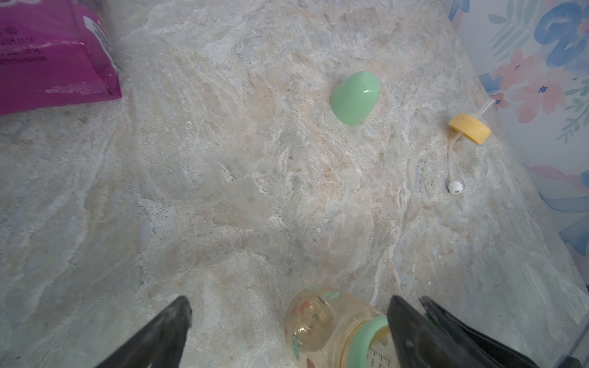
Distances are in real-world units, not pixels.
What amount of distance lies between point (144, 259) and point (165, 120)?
0.132 metres

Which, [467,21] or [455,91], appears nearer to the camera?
[455,91]

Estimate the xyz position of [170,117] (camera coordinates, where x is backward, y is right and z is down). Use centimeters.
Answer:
(-22.2, -12.9, -7.0)

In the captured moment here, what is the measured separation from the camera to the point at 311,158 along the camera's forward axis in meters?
0.266

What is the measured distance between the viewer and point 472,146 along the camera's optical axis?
0.389 metres

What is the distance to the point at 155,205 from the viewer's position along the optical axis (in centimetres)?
19.6

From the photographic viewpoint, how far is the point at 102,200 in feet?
0.603

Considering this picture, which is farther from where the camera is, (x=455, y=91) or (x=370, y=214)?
(x=455, y=91)

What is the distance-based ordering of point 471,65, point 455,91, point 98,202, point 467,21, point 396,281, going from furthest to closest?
point 467,21
point 471,65
point 455,91
point 396,281
point 98,202

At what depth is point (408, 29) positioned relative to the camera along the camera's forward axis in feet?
1.388

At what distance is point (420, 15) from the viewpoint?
1.493 ft

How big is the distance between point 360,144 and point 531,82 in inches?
18.00

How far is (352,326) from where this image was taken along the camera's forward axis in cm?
13.2

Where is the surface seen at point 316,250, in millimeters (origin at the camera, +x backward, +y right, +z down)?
(-236, 29, 68)

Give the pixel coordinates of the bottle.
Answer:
(318,321)

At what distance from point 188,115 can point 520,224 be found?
0.564 m

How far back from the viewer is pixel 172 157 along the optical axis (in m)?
0.212

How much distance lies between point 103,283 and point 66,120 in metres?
0.145
